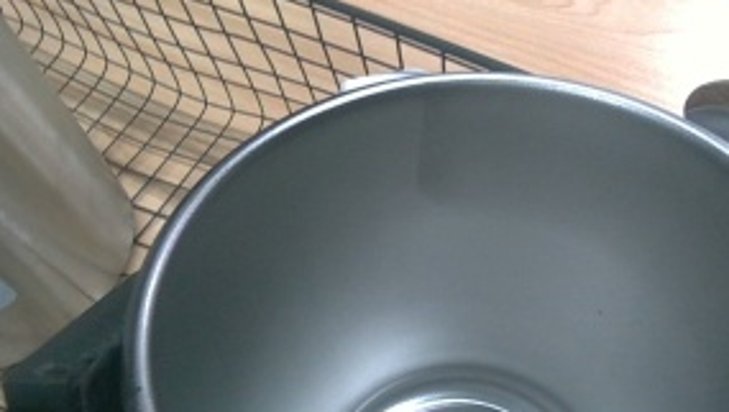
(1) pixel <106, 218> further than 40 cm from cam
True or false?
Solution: False.
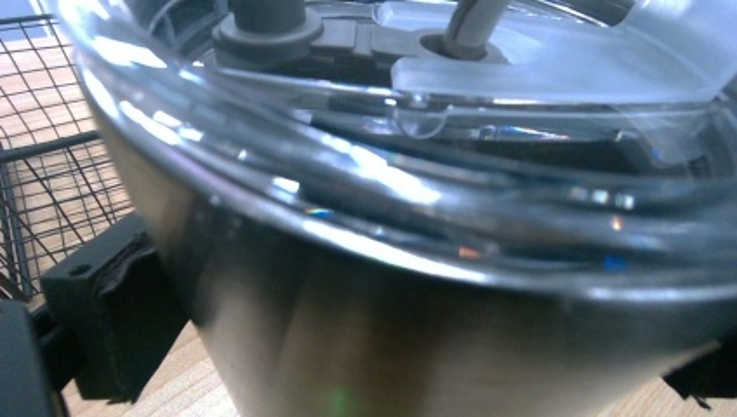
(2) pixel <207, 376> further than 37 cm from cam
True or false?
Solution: False.
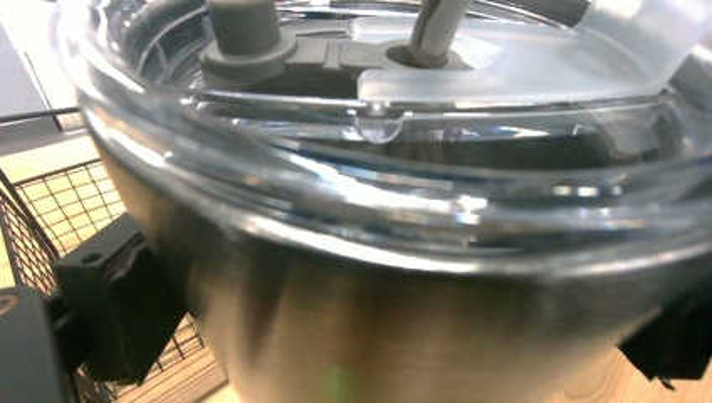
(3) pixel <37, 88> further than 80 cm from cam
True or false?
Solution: True.
